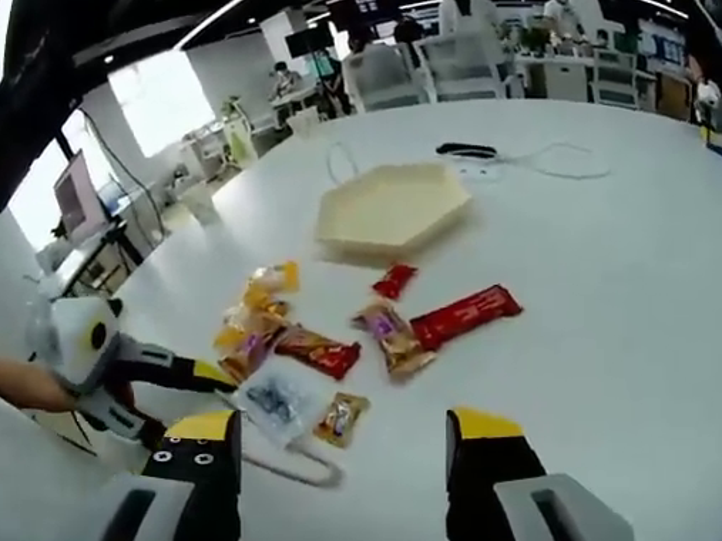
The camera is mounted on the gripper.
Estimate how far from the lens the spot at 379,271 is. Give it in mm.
about 327 mm
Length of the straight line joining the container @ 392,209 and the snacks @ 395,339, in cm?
about 22 cm
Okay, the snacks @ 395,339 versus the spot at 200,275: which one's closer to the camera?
the snacks @ 395,339
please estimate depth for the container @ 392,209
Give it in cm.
about 41 cm
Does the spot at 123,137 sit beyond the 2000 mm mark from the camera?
yep
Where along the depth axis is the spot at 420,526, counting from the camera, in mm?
about 134 mm
